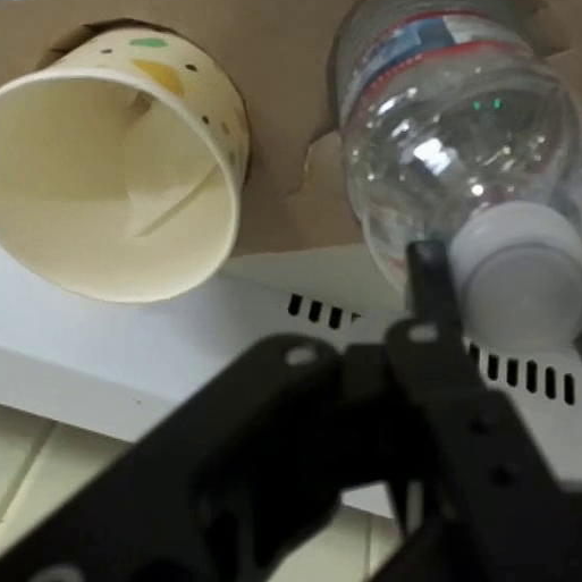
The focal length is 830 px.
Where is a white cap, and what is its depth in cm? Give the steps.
Location: (525, 281)
Edge pixels: (508, 204), (540, 351)
Size in the image = √((540 - 508)² + (351 - 204)²) = 150 px
Physical size ≈ 2.9 cm
Distance from the camera = focal length · physical size / size in the image = 830 · 2.9 / 150 = 16.0 cm
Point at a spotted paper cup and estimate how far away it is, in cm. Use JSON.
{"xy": [107, 143], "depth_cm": 28.6}
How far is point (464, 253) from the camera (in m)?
0.157
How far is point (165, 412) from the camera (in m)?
0.380
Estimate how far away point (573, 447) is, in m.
0.419
